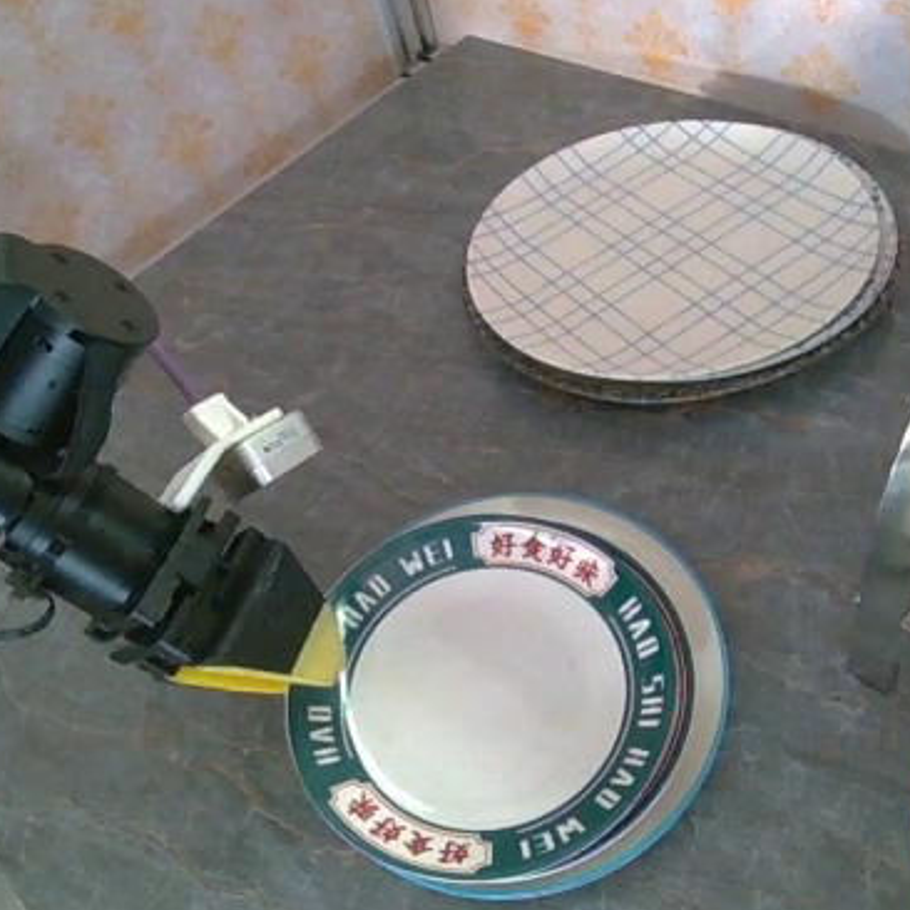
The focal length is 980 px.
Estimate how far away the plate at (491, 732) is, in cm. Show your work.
Actual size ≈ 17.6 cm
Edge pixels: (418, 875), (557, 529)
Apparent size = √((557 - 418)² + (875 - 529)²) = 373 px
Depth = focal length × actual size / apparent size = 980 × 17.6 / 373 = 46.2 cm
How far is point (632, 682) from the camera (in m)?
0.439
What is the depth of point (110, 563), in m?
0.369
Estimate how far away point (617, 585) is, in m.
0.467
